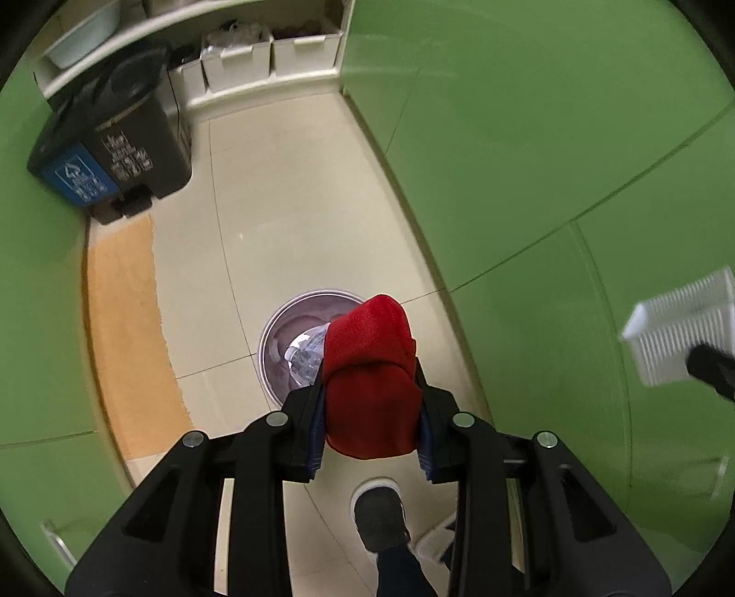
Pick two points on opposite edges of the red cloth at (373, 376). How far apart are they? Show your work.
True size: about 2.9 cm
Endpoints: (323, 380), (414, 374)
Size in pixels = sqrt((414 - 323)^2 + (380 - 374)^2) = 91 px
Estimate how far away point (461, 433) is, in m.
0.065
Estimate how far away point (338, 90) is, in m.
0.798
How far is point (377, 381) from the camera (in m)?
0.082
